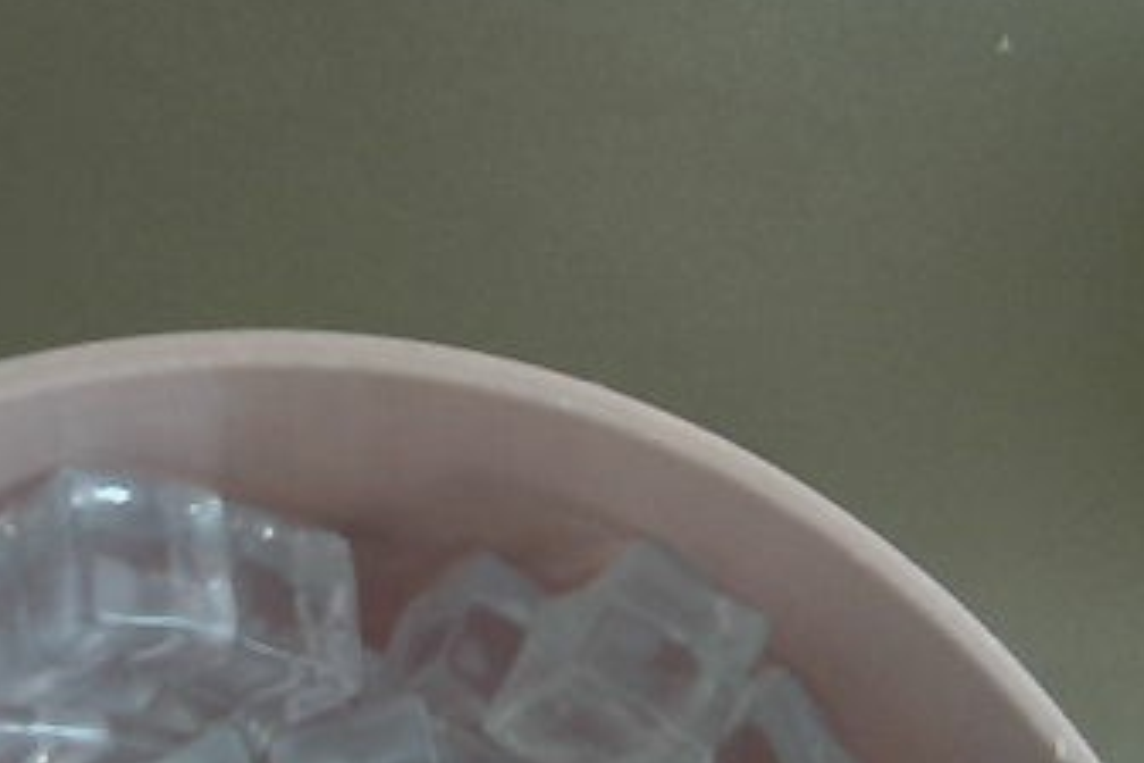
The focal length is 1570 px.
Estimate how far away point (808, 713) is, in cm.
18.8
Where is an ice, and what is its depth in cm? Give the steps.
Position in the image: (617, 699)
Edge pixels: (539, 617), (717, 742)
Span in pixels = sqrt((717 - 539)**2 + (742 - 617)**2) = 218 px
Real span ~ 2.6 cm
Depth = focal length * real span / span in pixels = 1570 * 2.6 / 218 = 18.7 cm
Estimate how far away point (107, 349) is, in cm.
15.0
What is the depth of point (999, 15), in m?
0.280
